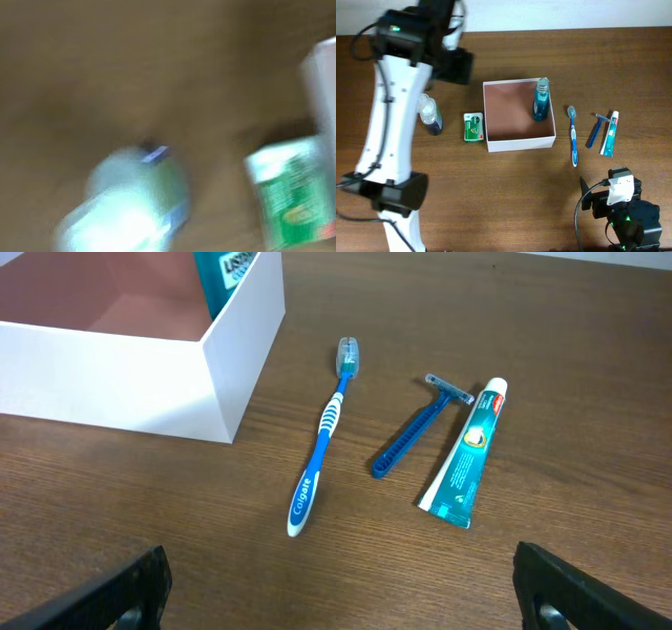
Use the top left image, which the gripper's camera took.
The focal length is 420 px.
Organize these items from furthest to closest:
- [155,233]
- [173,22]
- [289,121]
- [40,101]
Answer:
[40,101] > [173,22] > [289,121] > [155,233]

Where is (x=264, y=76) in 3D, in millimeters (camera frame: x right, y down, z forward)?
(87, -44, 374)

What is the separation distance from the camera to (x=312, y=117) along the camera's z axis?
364 mm

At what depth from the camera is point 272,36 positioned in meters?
0.373

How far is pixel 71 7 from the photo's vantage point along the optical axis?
413 millimetres

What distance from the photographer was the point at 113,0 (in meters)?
0.405

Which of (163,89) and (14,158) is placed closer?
(163,89)

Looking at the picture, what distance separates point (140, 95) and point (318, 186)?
7.10 inches

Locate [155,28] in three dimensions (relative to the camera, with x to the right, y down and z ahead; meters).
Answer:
(-0.009, -0.087, 0.396)

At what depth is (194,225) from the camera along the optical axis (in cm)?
38.5

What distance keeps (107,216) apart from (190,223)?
12.3cm

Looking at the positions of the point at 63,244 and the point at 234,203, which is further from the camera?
the point at 63,244

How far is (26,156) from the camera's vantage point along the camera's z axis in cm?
42.0

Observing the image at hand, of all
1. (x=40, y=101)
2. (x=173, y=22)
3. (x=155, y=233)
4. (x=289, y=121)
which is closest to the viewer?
(x=155, y=233)

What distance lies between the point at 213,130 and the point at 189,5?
114 mm

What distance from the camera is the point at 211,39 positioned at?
38.5 cm

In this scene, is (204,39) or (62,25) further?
(62,25)

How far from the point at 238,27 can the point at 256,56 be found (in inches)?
1.19

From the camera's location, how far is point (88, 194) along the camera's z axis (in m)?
0.407

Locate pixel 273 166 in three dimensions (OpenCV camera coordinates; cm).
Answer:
(8.9, 3.4, 34.4)

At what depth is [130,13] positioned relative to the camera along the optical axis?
0.402 meters
